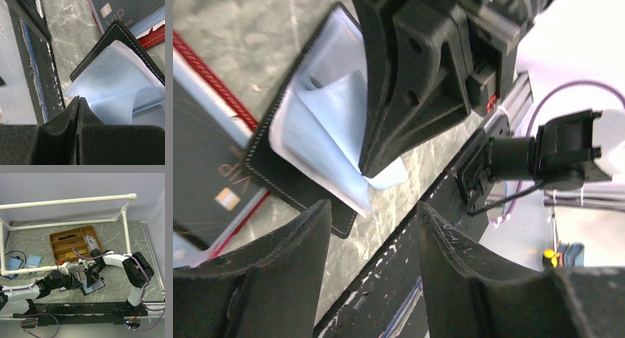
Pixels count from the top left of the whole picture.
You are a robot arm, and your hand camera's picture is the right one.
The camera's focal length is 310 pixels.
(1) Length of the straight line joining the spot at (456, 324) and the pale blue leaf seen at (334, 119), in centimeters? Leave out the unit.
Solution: 16.2
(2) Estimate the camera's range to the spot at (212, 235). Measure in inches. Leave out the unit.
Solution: 6.1
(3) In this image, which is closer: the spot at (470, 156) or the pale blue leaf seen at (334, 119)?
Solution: pale blue leaf seen at (334, 119)
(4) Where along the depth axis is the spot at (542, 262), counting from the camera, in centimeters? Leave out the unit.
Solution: 70.5
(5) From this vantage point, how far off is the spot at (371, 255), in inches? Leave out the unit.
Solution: 10.4
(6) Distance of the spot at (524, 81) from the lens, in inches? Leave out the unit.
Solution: 24.7
